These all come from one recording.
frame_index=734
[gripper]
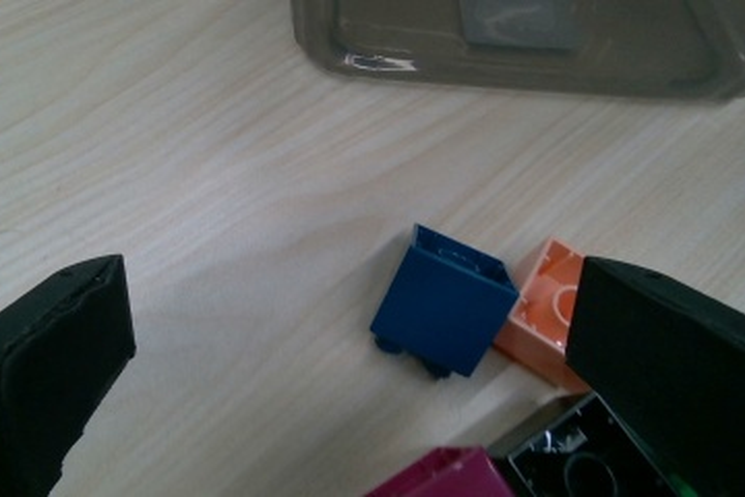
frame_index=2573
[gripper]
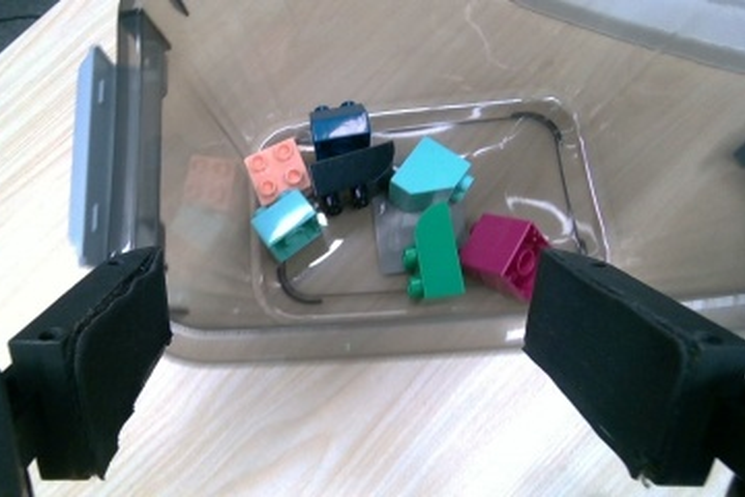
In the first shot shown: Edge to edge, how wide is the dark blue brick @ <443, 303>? The dark blue brick @ <443, 303>: about 32 mm.
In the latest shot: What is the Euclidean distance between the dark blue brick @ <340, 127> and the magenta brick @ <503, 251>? 108 mm or so.
